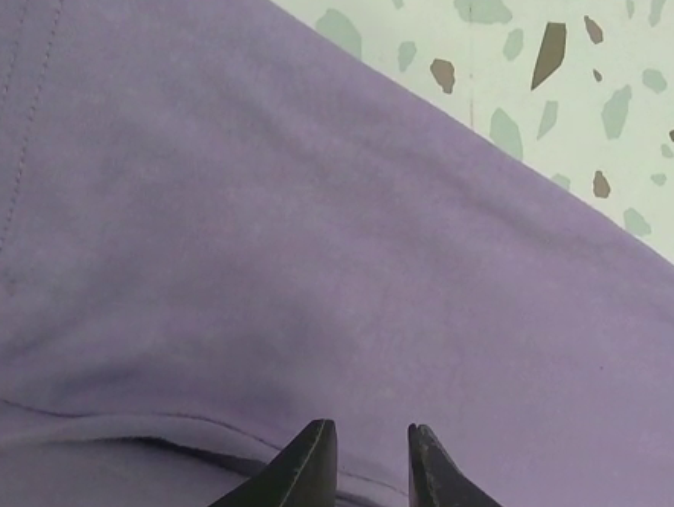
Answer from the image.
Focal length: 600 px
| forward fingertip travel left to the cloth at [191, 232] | 5.0 cm |
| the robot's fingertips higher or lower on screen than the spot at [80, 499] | Higher |
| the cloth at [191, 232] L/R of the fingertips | Left |
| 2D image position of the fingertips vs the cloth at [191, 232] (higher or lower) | Lower |
